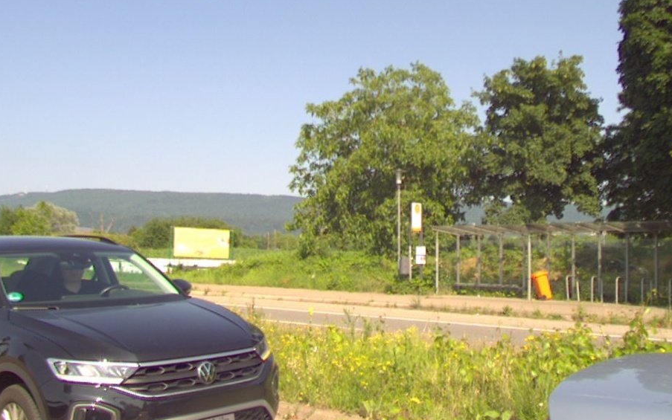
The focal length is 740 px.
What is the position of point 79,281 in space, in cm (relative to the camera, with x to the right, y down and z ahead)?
(-218, 59, 633)

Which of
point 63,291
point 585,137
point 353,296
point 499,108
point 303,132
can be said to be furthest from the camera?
point 303,132

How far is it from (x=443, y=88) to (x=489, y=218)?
6584 mm

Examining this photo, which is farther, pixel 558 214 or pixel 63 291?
pixel 558 214

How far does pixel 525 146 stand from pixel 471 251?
18.4ft

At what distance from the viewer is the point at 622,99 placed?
32.3 metres

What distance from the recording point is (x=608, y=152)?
1333 inches

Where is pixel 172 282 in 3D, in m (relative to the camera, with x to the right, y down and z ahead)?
(-1.30, 0.57, 5.93)

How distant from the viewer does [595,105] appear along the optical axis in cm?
3257

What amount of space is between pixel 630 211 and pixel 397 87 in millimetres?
12894

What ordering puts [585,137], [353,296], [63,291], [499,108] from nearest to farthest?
[63,291]
[353,296]
[585,137]
[499,108]

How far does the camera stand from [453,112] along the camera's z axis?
1550 inches

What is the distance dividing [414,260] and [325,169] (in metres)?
8.00

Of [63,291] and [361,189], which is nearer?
[63,291]

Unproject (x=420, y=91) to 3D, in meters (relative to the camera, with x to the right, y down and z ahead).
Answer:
(3.99, -5.35, 34.80)

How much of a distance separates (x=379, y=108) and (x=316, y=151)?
4.05m

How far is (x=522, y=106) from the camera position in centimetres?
3136

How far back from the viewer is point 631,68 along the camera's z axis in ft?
100

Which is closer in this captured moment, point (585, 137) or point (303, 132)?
point (585, 137)

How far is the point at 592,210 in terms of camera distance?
3133 centimetres

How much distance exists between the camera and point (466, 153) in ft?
109

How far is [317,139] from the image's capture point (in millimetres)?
36622

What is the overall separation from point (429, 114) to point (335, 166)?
5.25m
